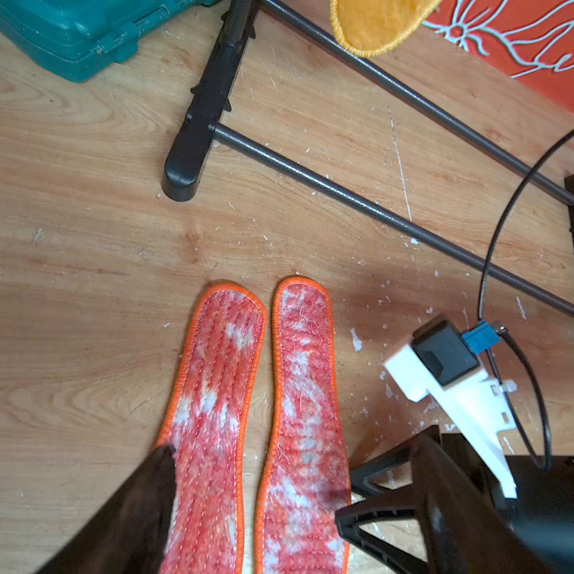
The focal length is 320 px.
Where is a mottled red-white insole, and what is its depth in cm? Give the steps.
Position in the image: (207, 409)
Edges: (163, 425), (244, 433)
Apparent size = √((244 − 163)² + (433 − 425)²) = 81 px
True size ≈ 5.6 cm
Depth = focal length × true size ÷ apparent size = 320 × 5.6 ÷ 81 = 22.1 cm
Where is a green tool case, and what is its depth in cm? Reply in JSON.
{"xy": [73, 37], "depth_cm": 22.2}
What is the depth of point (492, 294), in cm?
38.5
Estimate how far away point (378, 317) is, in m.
0.312
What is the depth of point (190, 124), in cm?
26.1
